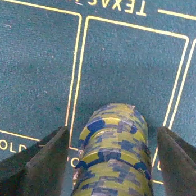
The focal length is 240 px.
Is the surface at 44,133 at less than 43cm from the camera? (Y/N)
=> Y.
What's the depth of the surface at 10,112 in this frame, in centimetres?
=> 17.0
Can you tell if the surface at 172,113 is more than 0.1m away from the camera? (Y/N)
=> Y.
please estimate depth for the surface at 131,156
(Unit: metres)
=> 0.113
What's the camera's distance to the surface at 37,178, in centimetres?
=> 9.0
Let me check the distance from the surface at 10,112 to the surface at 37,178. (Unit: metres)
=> 0.090
